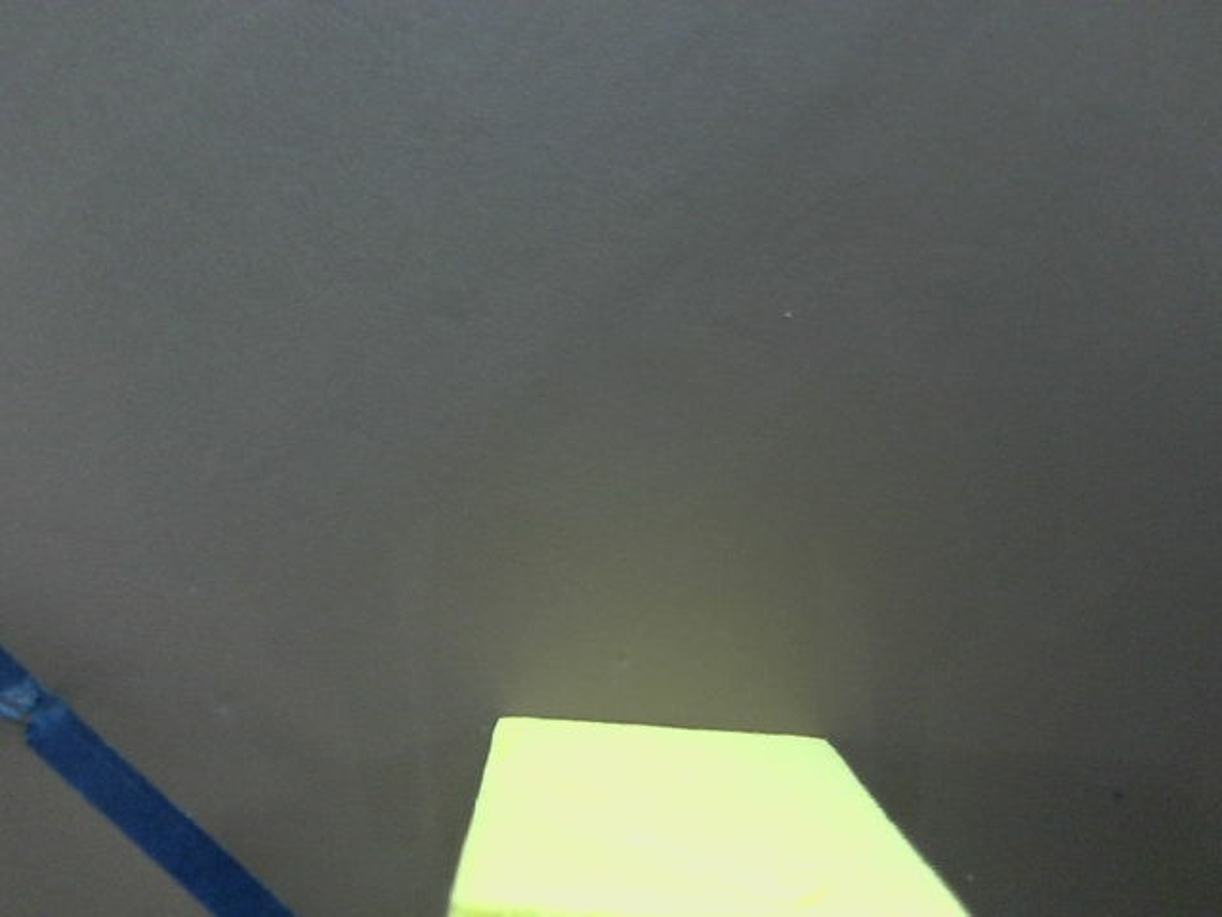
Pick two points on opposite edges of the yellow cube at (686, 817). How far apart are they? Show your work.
Real size ≈ 6.1 cm
Edge pixels: (472, 817), (886, 817)
Apparent size = 886 - 472 = 414 px
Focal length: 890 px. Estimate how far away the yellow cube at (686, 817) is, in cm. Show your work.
Distance = focal length * real size / apparent size = 890 * 6.1 / 414 = 13.1 cm
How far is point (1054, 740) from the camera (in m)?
0.162
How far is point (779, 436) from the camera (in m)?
0.157
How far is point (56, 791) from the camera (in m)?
0.152
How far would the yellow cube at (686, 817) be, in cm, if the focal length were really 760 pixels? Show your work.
Distance = focal length * real size / apparent size = 760 * 6.1 / 414 = 11.2 cm
